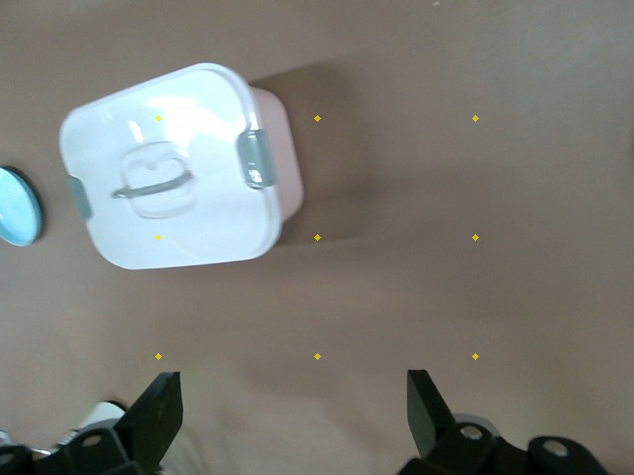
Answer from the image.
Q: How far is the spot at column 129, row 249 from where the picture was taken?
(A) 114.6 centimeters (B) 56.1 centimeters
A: B
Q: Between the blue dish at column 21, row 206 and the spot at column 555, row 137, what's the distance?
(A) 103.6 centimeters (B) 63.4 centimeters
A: A
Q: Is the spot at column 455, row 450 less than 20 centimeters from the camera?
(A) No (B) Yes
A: B
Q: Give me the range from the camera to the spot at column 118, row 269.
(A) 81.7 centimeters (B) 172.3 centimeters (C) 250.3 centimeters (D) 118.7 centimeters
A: A
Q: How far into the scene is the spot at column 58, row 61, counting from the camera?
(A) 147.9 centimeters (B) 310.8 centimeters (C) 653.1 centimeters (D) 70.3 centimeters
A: D
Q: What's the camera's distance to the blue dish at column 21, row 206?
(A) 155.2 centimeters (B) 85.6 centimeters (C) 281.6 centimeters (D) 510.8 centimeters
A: B
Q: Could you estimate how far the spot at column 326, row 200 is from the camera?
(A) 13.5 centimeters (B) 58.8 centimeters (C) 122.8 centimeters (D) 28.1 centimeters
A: B
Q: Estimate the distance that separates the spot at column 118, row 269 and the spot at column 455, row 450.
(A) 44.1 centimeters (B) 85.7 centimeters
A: B
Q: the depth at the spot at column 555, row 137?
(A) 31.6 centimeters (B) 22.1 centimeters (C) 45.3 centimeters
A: C
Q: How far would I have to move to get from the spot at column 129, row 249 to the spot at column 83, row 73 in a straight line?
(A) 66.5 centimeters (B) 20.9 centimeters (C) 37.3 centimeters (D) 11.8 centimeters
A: C
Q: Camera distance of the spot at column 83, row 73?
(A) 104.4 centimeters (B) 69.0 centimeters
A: B
